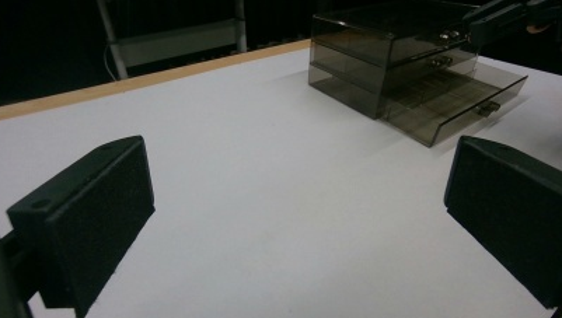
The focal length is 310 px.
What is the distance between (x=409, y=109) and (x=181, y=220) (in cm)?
28.0

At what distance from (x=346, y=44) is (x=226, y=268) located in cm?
30.7

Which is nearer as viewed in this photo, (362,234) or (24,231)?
(24,231)

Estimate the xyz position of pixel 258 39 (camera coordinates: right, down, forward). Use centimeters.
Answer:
(-16.5, -86.7, 221.0)

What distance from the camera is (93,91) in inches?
19.86

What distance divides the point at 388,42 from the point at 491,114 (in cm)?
19.2

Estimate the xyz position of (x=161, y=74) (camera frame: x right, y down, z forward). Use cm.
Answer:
(-21.6, -15.2, 54.6)

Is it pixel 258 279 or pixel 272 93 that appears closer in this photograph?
pixel 258 279

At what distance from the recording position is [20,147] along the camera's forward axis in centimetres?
34.6

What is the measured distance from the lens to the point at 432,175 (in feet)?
1.02

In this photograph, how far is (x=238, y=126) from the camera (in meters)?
0.39

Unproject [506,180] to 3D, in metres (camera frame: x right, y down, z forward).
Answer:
(0.054, 0.005, 0.073)

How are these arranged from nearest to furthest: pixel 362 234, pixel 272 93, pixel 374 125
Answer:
1. pixel 362 234
2. pixel 374 125
3. pixel 272 93

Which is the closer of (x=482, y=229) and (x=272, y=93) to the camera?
(x=482, y=229)

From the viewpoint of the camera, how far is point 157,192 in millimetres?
290

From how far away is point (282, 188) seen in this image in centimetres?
29.5

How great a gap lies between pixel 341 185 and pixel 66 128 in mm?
350

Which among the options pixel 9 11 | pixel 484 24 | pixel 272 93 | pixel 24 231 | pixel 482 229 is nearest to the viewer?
pixel 24 231

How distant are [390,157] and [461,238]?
0.373 ft

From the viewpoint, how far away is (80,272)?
0.198 ft

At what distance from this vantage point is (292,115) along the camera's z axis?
408 millimetres

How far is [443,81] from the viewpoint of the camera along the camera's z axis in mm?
449
